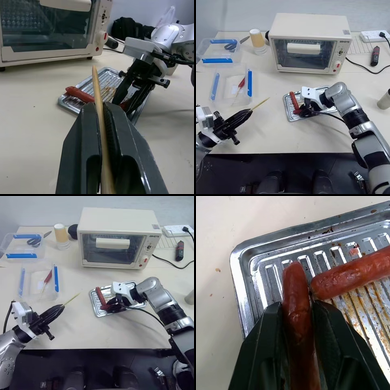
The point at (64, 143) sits 67 millimetres from the camera.
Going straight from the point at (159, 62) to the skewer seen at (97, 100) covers 228 millimetres.
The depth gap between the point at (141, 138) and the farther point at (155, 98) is 330 millimetres.
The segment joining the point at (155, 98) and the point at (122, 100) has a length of 139 millimetres.
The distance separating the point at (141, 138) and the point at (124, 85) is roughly 231 millimetres.
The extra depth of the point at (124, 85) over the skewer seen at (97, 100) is 193 millimetres.
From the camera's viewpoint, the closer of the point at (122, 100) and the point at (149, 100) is the point at (122, 100).
